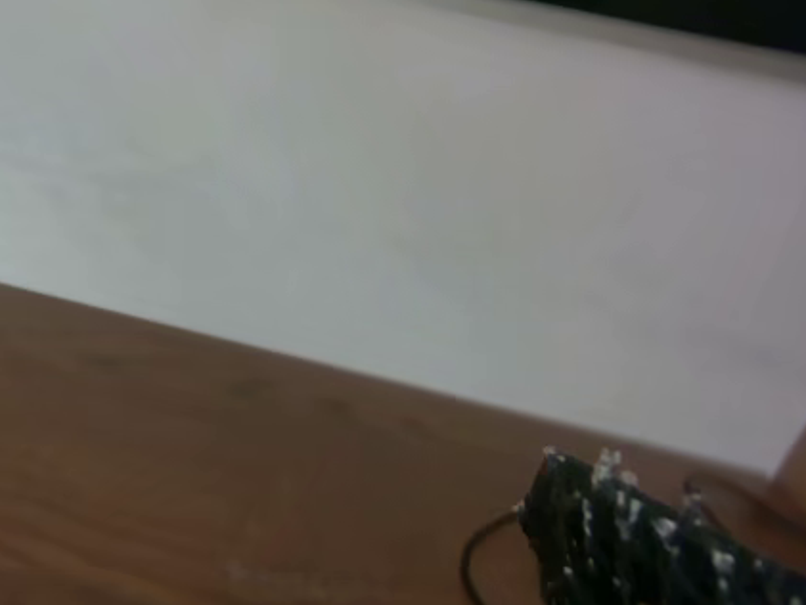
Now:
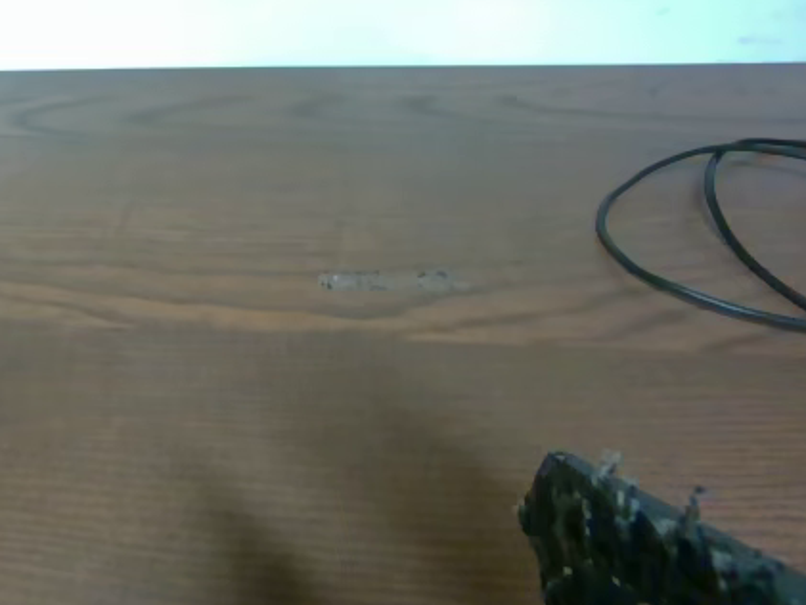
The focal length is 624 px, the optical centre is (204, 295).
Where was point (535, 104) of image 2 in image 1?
[429, 430]
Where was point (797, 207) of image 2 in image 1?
hidden
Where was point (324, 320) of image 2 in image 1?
out of view
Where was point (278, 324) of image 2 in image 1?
[174, 604]
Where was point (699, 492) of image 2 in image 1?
out of view
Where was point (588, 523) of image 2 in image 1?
on the gripper
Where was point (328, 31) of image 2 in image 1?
[272, 323]
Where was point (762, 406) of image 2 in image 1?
out of view
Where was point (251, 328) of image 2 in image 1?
[150, 603]
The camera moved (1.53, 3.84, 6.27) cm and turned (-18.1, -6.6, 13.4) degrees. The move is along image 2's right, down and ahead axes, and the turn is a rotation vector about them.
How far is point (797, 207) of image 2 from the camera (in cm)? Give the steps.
Same point in image 1: hidden, so can't triangulate
Estimated depth ≈ 37.7 cm
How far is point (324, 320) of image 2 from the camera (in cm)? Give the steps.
Same point in image 1: out of view, so can't triangulate
Estimated depth ≈ 33.0 cm
